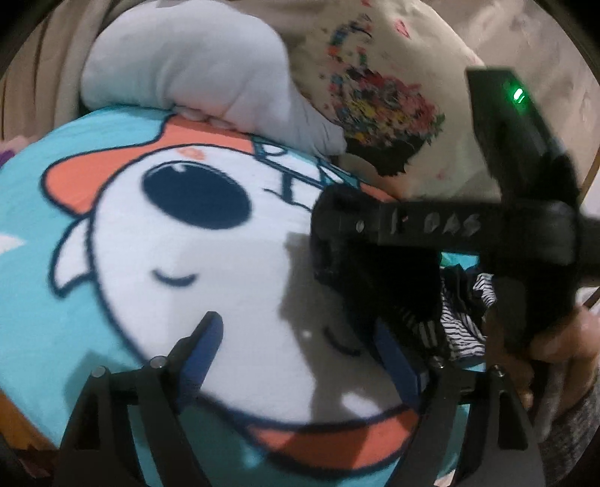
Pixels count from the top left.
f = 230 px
- Which object lies further away from the lens, the cartoon blanket @ 188,262 or the spot at pixel 142,106? Answer in a sentence.
- Of the cartoon blanket @ 188,262 and the spot at pixel 142,106, the one farther from the camera is the spot at pixel 142,106.
- Range to the spot at pixel 121,260? Answer in a sentence.
- Looking through the camera, the spot at pixel 121,260 is about 0.112 m away.
- How far from the camera would you say the spot at pixel 225,181 is? Answer in a sentence.
- The camera's distance to the spot at pixel 225,181 comes out to 0.209 m.
- At what distance from the camera does the spot at pixel 246,172 appear? Answer in a sentence.
- From the lens, the spot at pixel 246,172 is about 0.235 m away.
- What's the camera depth reading for the spot at pixel 298,391? Answer in a sentence.
- Relative to the camera, the spot at pixel 298,391 sits at a depth of 0.111 m.
- What's the as-the-crow-flies distance from the spot at pixel 140,269 to the cartoon blanket @ 188,262? Answer in a sentence.
- Between the spot at pixel 140,269 and the cartoon blanket @ 188,262, the distance is 0.032 m.
- What's the range from the camera to the spot at pixel 256,373? Answer in a sentence.
- In camera coordinates, the spot at pixel 256,373 has a depth of 0.109 m.
- So how far away from us is the spot at pixel 140,269 in this picture? Answer in a sentence.
- From the lens, the spot at pixel 140,269 is about 0.115 m away.
